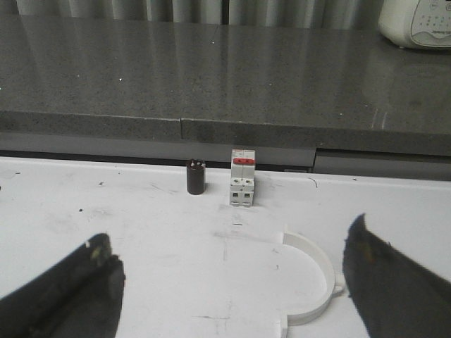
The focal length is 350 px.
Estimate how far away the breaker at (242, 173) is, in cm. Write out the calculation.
Actual size ≈ 8.4 cm
Endpoints: (241, 205), (244, 150)
Size in the image = √((244 − 241)² + (205 − 150)²) = 55 px
Depth = focal length × actual size ÷ size in the image = 350 × 8.4 ÷ 55 = 53.5 cm
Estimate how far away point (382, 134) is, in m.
0.546
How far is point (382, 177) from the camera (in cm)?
60.9
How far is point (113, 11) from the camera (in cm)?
111.4
